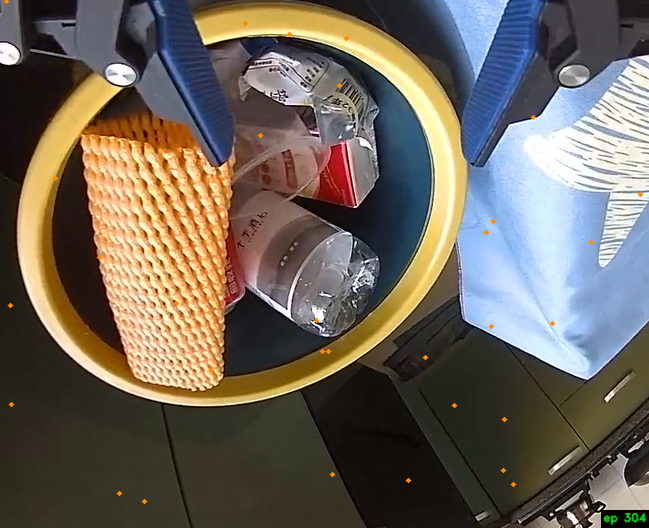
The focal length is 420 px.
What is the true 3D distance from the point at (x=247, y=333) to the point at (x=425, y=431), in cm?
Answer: The distance is about 128.4 centimeters.
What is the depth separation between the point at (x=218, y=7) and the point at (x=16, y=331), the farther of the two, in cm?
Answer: Close to 30.6 centimeters.
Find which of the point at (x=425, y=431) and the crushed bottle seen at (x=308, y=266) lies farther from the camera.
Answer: The point at (x=425, y=431) is deeper.
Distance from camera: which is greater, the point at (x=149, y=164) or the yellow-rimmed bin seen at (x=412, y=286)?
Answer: That's the yellow-rimmed bin seen at (x=412, y=286).
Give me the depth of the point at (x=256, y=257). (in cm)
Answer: Estimated at 25.6 centimeters.
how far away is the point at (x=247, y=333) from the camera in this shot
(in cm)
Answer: Roughly 28.4 centimeters.
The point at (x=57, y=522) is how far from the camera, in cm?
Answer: Close to 30.0 centimeters.
